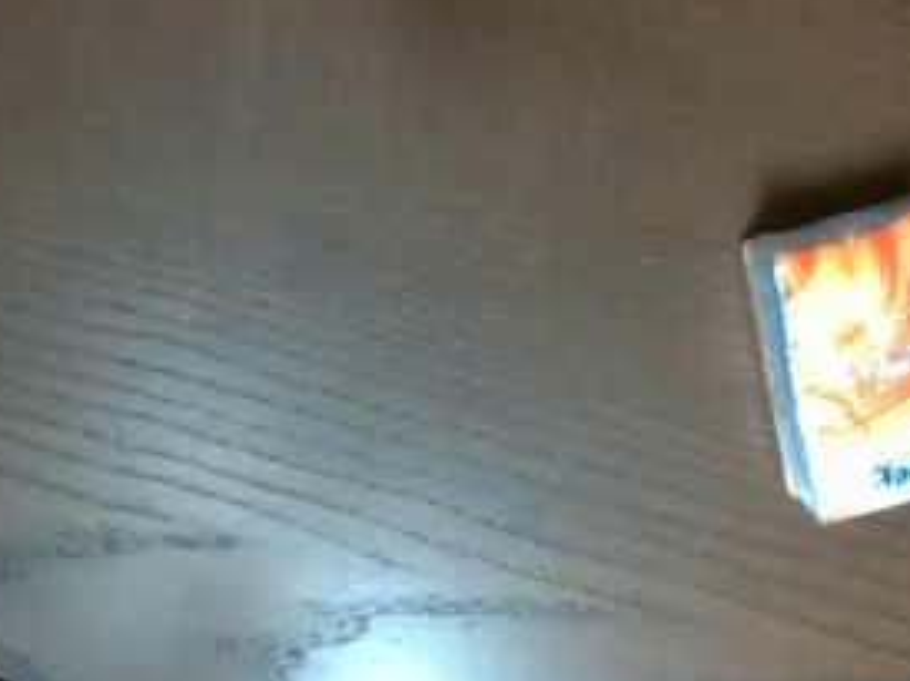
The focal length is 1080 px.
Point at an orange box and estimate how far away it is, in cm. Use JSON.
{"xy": [861, 280], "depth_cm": 25.8}
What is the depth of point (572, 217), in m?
0.28
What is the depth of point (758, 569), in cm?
30.5
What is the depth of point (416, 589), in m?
0.29
